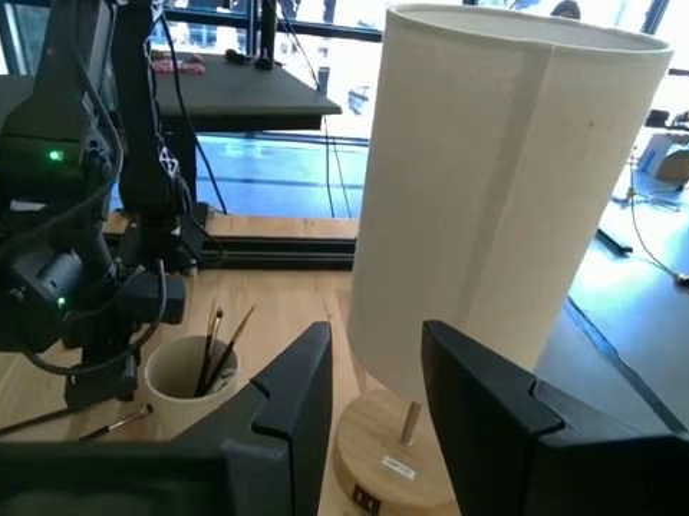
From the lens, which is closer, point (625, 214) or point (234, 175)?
point (234, 175)

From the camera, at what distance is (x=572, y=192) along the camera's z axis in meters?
0.240

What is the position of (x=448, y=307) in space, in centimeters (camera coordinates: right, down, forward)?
(6.3, 3.0, 28.2)

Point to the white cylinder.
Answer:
(490, 201)

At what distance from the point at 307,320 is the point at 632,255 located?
2839 millimetres

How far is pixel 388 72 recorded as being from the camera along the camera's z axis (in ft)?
0.844

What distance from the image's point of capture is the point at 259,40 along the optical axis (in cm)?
139.6

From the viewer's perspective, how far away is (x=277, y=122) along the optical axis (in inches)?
41.85

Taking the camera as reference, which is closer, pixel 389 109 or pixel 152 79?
pixel 389 109

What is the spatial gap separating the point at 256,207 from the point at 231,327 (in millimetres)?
2175

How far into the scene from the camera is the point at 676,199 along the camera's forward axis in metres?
3.749

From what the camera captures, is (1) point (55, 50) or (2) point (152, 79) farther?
(2) point (152, 79)

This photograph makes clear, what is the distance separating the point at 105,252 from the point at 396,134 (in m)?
0.279

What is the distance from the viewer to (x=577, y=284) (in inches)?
97.25

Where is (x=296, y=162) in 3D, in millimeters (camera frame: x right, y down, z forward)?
(-353, -702, 3411)

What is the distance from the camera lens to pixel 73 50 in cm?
36.8

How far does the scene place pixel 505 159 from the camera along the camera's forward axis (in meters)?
0.228

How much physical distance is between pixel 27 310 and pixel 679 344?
8.364ft
